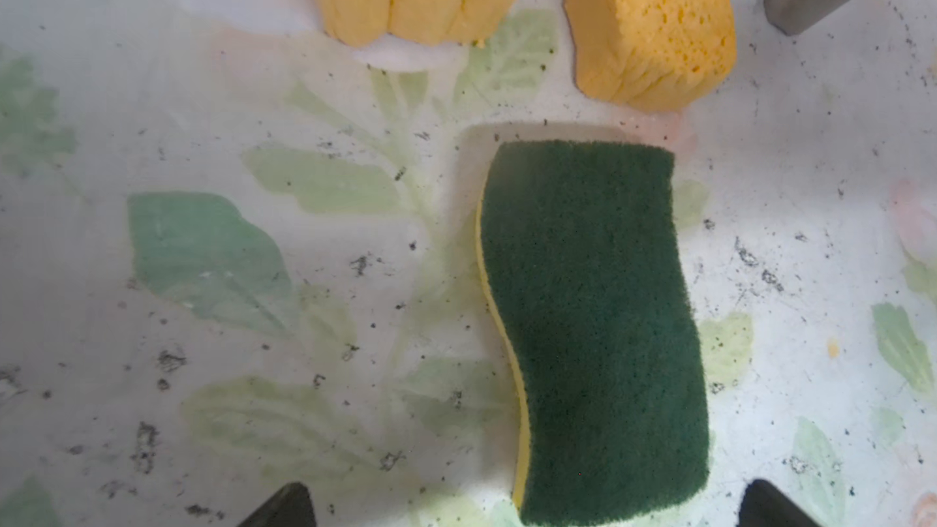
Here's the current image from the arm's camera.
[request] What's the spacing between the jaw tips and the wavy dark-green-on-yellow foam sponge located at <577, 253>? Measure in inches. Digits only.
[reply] 2.8
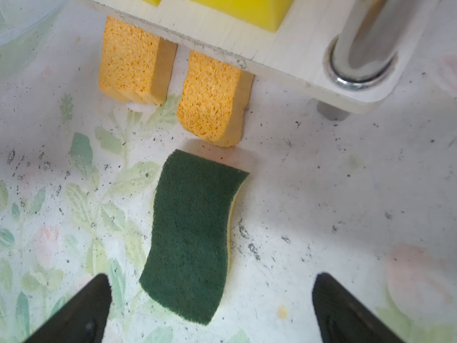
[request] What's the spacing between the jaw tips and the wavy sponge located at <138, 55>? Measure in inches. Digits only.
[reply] 7.4
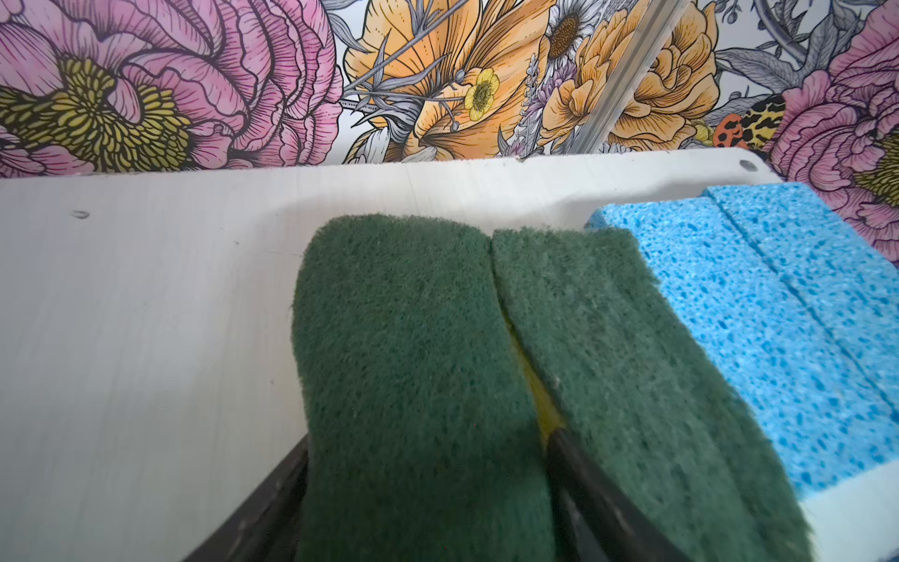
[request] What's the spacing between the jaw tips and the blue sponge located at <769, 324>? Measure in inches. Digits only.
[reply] 5.9
